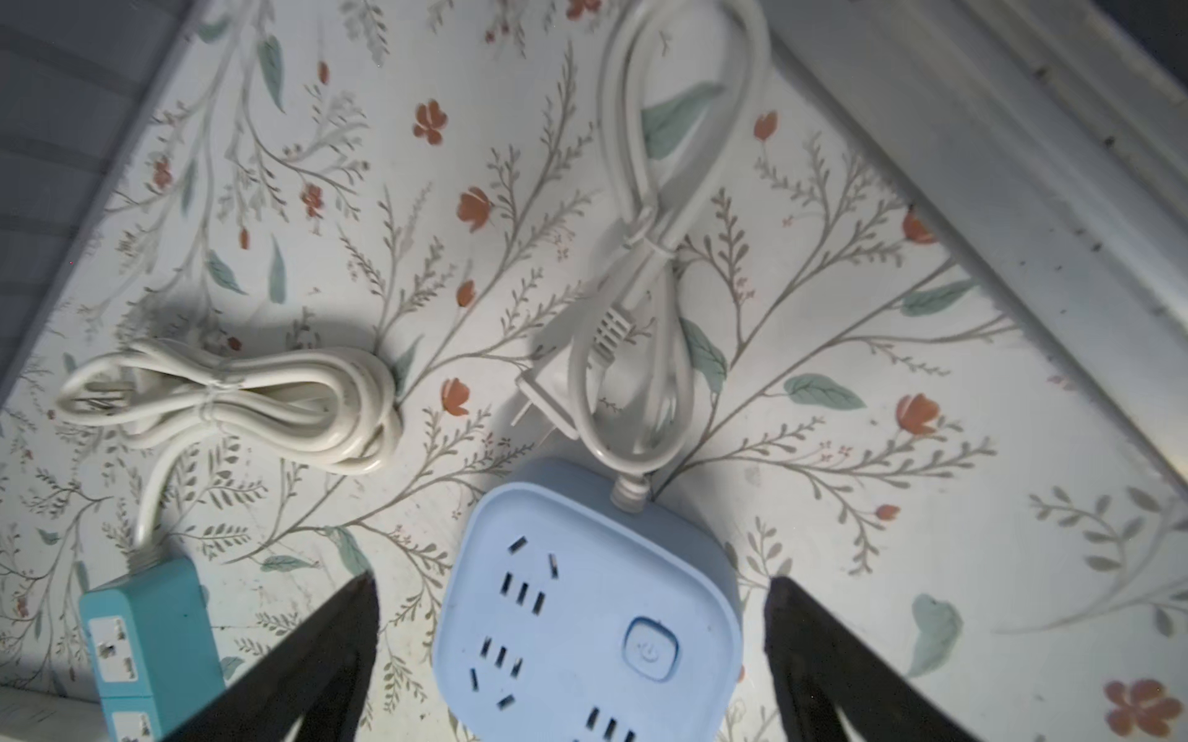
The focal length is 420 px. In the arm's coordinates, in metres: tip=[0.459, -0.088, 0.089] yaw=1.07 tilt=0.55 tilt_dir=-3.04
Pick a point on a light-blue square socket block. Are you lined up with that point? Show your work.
Light-blue square socket block: at (588, 645)
Where the gripper would land: (611, 524)
Error right in the picture: about -0.008 m
Error up in the picture: about -0.040 m
Picture right, in the arm's axes = (cos(yaw), sin(yaw)) = (cos(1.07), sin(1.07)) = (0.480, 0.877)
Picture up, in the arm's axes = (-sin(yaw), cos(yaw)) = (-0.877, 0.480)
Move = error right * picture right + error up * picture up = -0.008 * (0.480, 0.877) + (-0.040) * (-0.877, 0.480) = (0.031, -0.026) m
Target = tip + move = (0.459, -0.088) + (0.031, -0.026) = (0.490, -0.114) m
Length of the move = sqrt(0.031^2 + (-0.026)^2) = 0.040 m
Lined up (within 0.02 m)? 0.040 >= 0.02, so no
